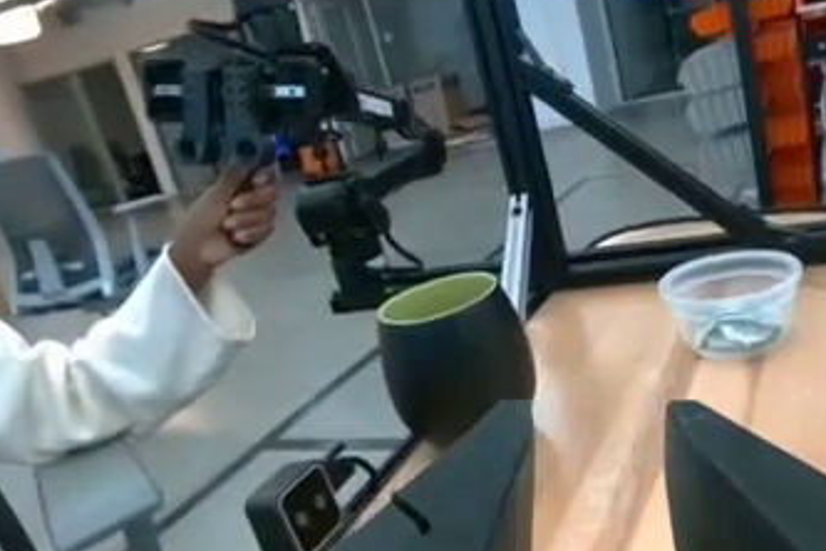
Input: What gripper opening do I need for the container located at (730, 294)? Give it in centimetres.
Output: 8.9
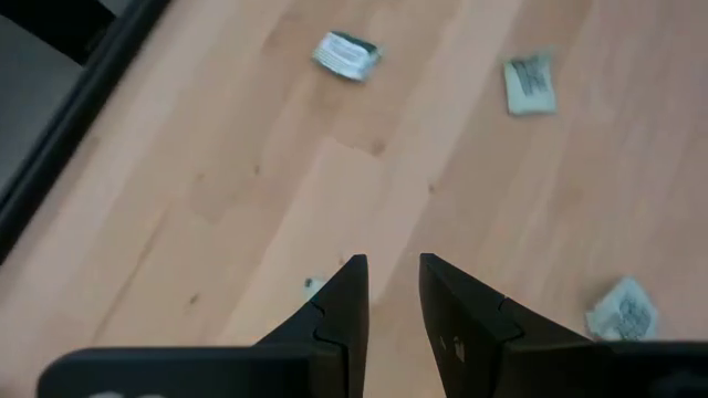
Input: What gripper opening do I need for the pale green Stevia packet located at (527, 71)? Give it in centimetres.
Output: 3.4
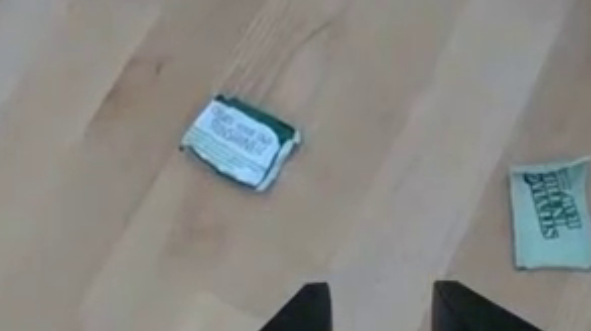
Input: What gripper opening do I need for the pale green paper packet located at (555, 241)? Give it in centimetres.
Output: 3.3
